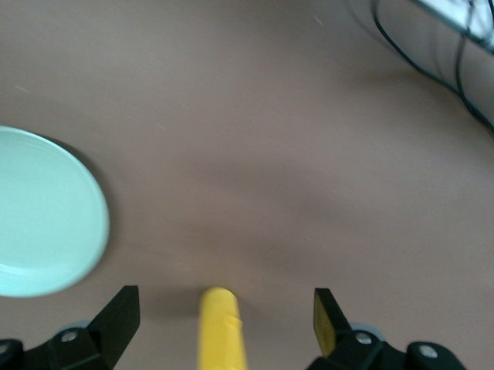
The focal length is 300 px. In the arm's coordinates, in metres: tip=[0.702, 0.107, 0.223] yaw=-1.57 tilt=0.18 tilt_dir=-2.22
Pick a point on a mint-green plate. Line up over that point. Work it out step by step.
Mint-green plate: pixel (54, 210)
Spot straight below the gripper: (213, 194)
Error right in the picture ≈ -0.190 m
Error up in the picture ≈ -0.009 m
Picture right, in the arm's axes = (cos(yaw), sin(yaw)) = (cos(-1.57), sin(-1.57)) = (0.001, -1.000)
Picture up, in the arm's axes = (-sin(yaw), cos(yaw)) = (1.000, 0.001)
Move = error right * picture right + error up * picture up = -0.190 * (0.001, -1.000) + (-0.009) * (1.000, 0.001) = (-0.009, 0.190) m
New position = tip + move = (0.702, 0.107) + (-0.009, 0.190) = (0.693, 0.297) m
Distance to move = sqrt((-0.009)^2 + 0.190^2) = 0.190 m
Lined up before moving (within 0.02 m)? 0.190 >= 0.02, so no
